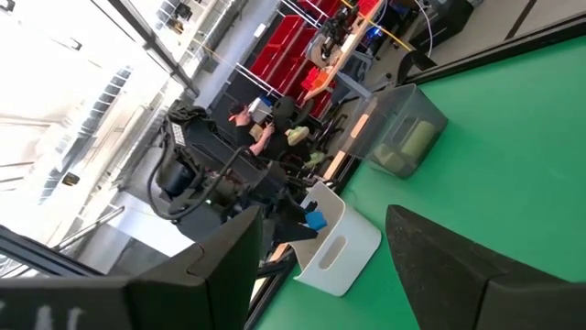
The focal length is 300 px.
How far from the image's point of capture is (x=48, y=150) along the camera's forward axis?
10.687 feet

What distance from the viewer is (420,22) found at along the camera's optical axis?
2793 millimetres

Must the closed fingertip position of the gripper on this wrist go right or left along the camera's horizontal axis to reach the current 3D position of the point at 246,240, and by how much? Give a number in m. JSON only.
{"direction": "left", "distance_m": 0.024}

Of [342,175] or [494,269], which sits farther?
[342,175]

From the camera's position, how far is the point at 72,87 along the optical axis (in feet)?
10.54

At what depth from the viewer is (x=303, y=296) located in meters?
0.54

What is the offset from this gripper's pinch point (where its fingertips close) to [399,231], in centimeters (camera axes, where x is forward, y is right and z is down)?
(-1.7, 2.3, 0.2)

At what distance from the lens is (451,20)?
7.526 ft

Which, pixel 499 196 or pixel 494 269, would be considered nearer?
pixel 494 269

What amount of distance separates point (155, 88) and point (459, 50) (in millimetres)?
3470

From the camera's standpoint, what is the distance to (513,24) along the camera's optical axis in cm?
177.6

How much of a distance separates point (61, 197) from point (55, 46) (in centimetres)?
181.3

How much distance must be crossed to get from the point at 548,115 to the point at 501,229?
0.451 ft

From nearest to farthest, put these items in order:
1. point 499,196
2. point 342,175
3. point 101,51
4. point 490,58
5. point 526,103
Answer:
point 499,196 → point 526,103 → point 490,58 → point 342,175 → point 101,51

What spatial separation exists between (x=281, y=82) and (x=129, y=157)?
2.29 meters

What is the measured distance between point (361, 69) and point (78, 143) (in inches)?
131.23

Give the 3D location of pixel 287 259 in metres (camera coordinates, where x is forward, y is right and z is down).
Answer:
(0.654, -0.013, 0.208)

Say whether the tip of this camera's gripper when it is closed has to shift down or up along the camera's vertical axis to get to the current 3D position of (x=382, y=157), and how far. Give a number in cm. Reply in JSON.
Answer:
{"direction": "up", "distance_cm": 3.2}

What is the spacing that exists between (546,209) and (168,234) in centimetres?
446.8

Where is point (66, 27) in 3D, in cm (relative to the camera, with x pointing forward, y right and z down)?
(273.3, -213.0, -129.8)

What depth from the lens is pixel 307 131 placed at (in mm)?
3065

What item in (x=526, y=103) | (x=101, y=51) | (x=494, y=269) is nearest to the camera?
(x=494, y=269)

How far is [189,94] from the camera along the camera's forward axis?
4.03m

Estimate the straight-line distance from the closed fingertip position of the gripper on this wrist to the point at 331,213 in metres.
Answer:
0.49

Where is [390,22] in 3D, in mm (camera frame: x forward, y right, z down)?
(3321, 1095, -1623)

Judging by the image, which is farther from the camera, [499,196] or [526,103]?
[526,103]

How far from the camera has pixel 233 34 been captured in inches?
154.82
